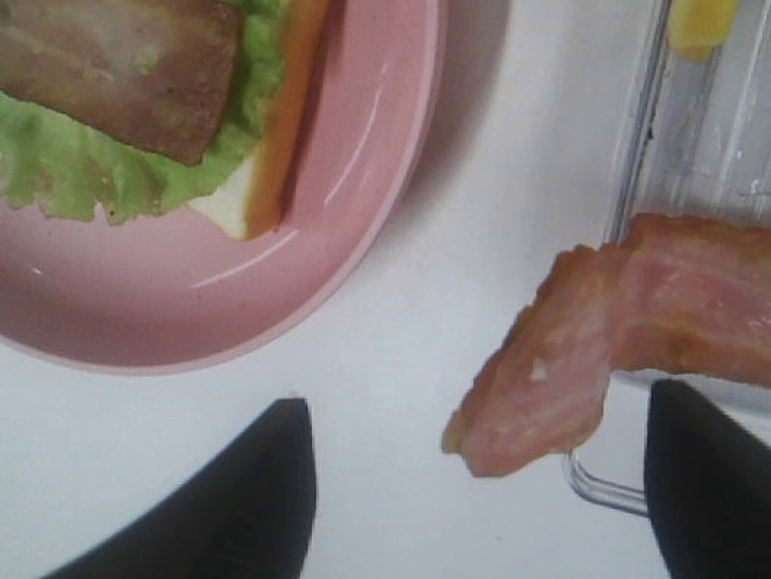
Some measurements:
Input: Which way, left or right, is the wrong direction to pan the camera to centre the pink plate at (x=153, y=293)?
Output: right
Input: Which edge of the photo, right or left, is the pink plate at (x=153, y=293) farther from?
Output: right
